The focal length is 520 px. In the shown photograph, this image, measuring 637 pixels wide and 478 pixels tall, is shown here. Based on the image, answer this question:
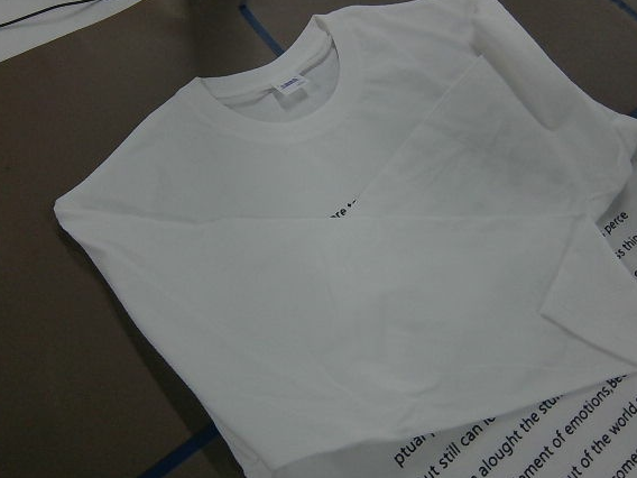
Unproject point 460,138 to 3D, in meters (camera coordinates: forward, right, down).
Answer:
(0.508, 0.139, -0.098)

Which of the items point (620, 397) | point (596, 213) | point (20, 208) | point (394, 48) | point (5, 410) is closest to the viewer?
point (5, 410)

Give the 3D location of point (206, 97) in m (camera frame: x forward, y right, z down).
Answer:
(0.501, -0.107, -0.136)

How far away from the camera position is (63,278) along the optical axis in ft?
1.357

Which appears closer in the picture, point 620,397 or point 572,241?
point 620,397

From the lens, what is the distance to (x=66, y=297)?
1.336 ft

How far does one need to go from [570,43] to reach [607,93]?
0.076 meters

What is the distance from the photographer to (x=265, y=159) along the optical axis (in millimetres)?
478

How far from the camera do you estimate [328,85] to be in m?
0.522

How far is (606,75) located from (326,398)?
46.3 cm

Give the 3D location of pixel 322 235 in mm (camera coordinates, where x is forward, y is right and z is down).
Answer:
(449, 3, -3)

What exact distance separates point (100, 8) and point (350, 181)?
1.486 feet

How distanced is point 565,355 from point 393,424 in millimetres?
154

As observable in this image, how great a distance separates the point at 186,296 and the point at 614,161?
0.411m

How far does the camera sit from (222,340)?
402mm

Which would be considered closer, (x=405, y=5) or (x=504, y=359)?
(x=504, y=359)

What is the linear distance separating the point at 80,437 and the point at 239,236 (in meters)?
0.187

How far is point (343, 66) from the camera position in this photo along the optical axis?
0.535 meters

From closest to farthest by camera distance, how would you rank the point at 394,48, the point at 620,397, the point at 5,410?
the point at 5,410
the point at 620,397
the point at 394,48

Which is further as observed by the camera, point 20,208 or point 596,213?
point 596,213

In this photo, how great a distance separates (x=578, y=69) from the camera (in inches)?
22.17

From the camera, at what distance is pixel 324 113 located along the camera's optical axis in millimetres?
506

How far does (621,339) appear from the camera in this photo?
425 mm
